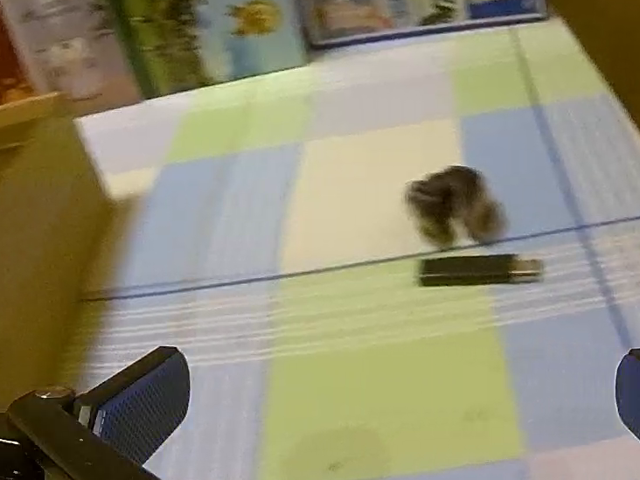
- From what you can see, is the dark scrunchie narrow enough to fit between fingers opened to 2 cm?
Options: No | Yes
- No
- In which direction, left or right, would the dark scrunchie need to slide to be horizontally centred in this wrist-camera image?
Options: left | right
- left
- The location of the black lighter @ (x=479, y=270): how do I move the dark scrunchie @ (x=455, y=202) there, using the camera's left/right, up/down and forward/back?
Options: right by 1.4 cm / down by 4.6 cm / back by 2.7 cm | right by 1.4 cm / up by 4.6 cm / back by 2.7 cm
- right by 1.4 cm / down by 4.6 cm / back by 2.7 cm
